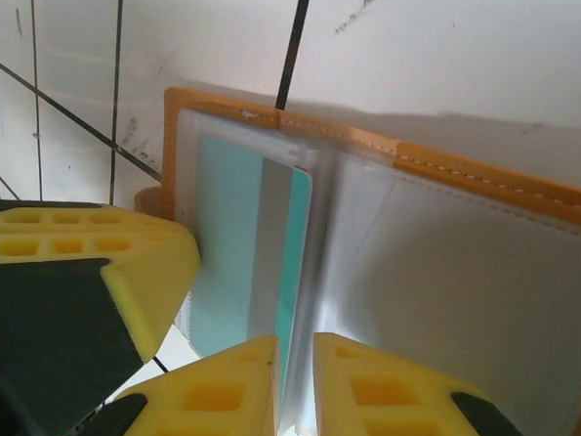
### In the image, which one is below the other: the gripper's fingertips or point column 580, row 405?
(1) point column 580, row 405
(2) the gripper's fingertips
1

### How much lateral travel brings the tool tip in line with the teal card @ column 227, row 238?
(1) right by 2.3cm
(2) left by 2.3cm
2

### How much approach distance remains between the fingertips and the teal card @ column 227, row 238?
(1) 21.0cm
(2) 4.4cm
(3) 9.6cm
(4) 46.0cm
2

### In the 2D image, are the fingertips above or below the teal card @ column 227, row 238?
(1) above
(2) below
2

